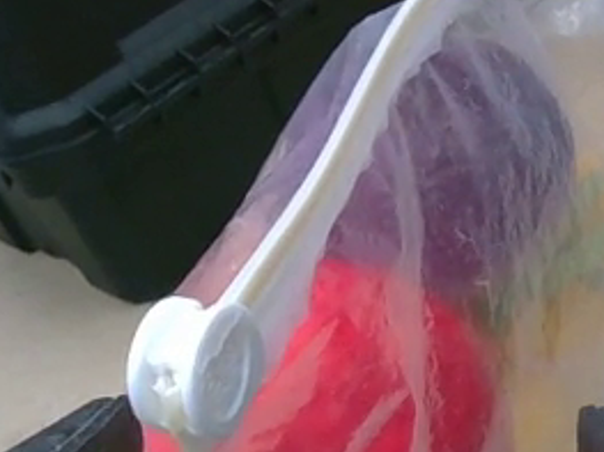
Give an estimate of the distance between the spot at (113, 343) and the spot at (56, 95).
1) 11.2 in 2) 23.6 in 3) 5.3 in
3
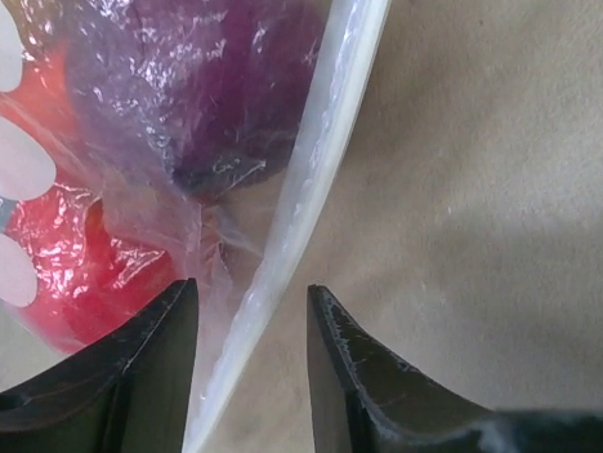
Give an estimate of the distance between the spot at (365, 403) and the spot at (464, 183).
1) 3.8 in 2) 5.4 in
1
